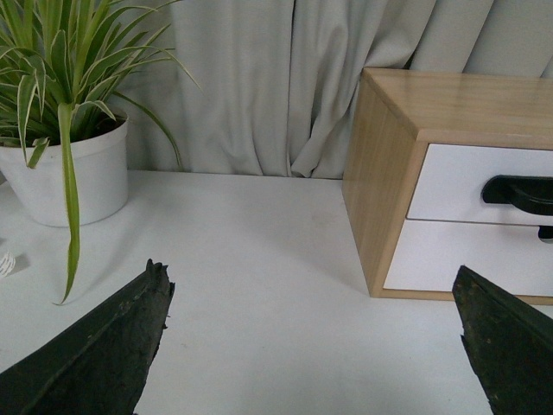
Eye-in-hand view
(1) Give an estimate of the distance between the potted plant at (73,177) and point (339,194). Measure in cm.
Solution: Just about 40.9 cm.
(2) Is the potted plant at (73,177) further away from the camera than point (339,194)? Yes or no?
Solution: no
(3) Camera-to-point (229,78) range in cm?
Solution: I'd estimate 54.3 cm.
(4) Can you tell how far point (385,389) is from the camera in cm?
Solution: Point (385,389) sits about 32.2 cm away.
(5) What's the range from the camera to point (168,207) in cm?
Solution: About 54.5 cm.
